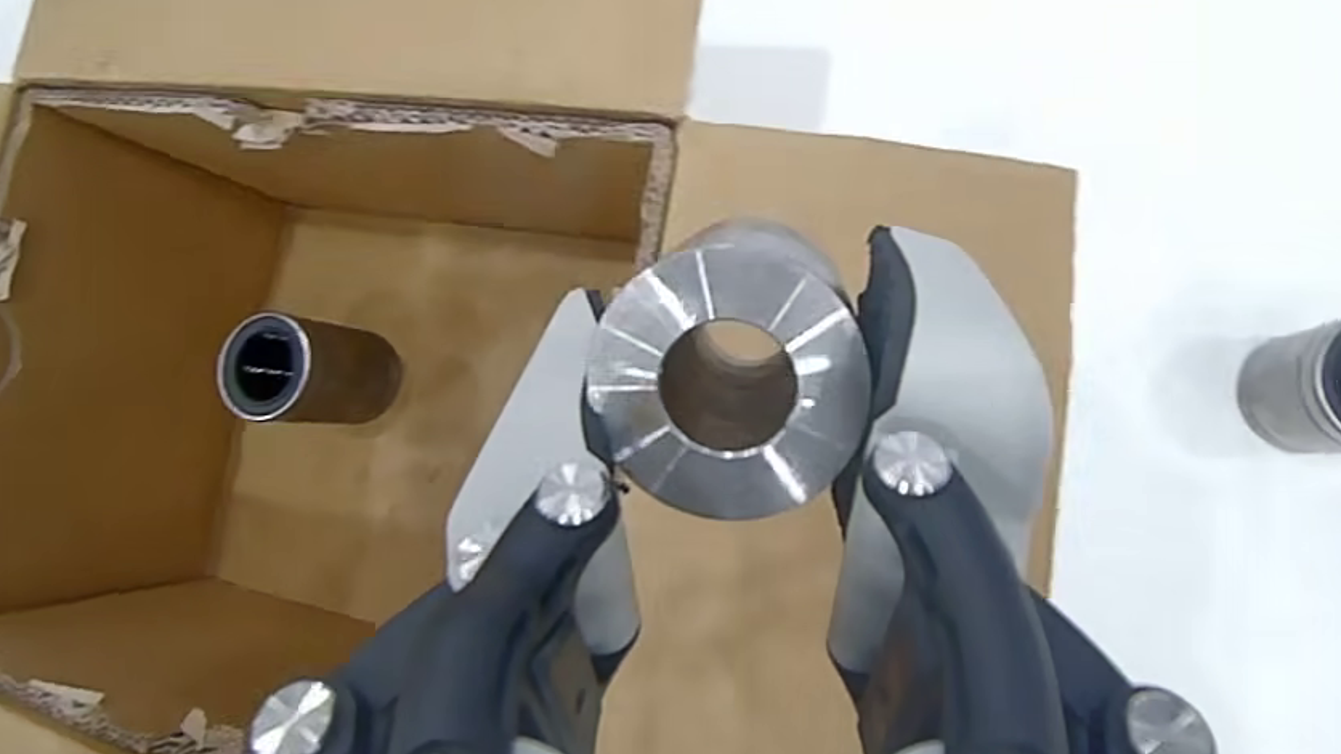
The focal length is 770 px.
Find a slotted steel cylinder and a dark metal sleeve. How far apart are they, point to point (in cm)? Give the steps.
Slotted steel cylinder: pixel (727, 389), depth ~ 10.1 cm
Dark metal sleeve: pixel (299, 369), depth ~ 34.7 cm
Difference in the image plane ~ 20.4 cm
Depth difference = 34.7 - 10.1 = 24.6 cm
Total distance = sqrt(difference in the image plane**2 + depth difference**2) = sqrt(20.4**2 + 24.6**2) = 32.0 cm
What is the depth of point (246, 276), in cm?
42.7
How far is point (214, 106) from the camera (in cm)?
28.7
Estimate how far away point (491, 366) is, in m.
0.404
